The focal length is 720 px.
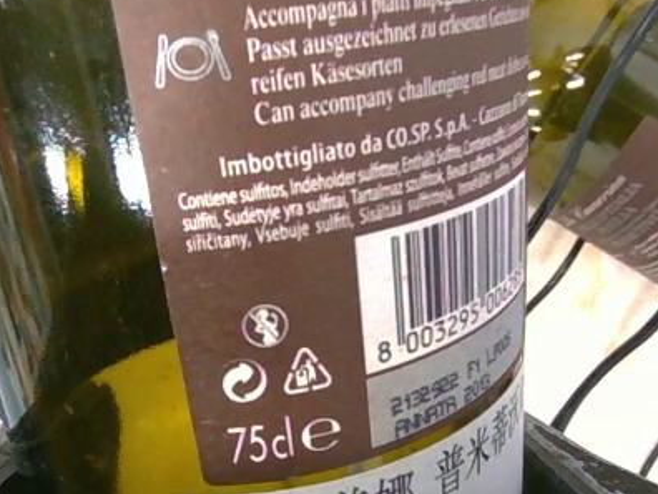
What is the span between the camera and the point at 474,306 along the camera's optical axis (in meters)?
0.08

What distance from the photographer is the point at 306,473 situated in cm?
7.8

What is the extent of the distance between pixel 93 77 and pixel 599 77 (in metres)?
0.18

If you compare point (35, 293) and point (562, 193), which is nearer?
point (35, 293)

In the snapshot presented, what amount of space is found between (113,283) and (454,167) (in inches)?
1.49

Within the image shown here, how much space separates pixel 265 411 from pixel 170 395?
10 mm

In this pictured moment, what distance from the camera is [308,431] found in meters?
0.08

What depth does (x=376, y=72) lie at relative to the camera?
0.07 m

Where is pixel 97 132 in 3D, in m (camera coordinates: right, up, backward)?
(-0.022, 0.011, -0.069)

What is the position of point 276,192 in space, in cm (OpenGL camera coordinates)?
(-0.5, 0.5, -7.0)

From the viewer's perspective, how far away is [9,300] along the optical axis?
8.2 cm

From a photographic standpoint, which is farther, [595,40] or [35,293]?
[595,40]

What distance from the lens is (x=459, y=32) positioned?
76 millimetres

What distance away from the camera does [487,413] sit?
0.09 metres

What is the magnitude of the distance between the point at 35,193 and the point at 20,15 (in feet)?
0.06

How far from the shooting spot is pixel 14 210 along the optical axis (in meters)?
0.08

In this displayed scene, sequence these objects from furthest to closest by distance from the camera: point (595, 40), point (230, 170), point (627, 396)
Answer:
point (627, 396) > point (595, 40) > point (230, 170)

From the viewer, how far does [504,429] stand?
9.5cm

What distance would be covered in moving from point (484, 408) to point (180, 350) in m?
0.04

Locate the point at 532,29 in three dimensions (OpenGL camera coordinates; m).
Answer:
(0.061, 0.065, -0.227)

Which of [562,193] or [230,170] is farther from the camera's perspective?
[562,193]

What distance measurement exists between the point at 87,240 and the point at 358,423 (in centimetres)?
3.5

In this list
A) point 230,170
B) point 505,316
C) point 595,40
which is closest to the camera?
point 230,170
